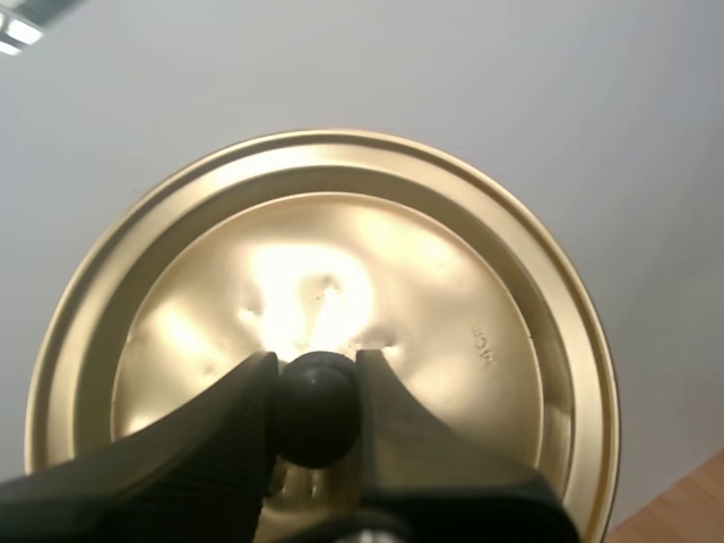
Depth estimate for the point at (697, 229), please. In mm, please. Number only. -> 449
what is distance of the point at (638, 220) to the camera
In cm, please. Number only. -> 42.8
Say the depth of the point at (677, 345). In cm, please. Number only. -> 49.5
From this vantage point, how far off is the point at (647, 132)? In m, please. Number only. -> 0.402
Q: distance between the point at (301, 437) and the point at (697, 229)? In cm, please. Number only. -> 49.5
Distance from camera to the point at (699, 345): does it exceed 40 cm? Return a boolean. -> true
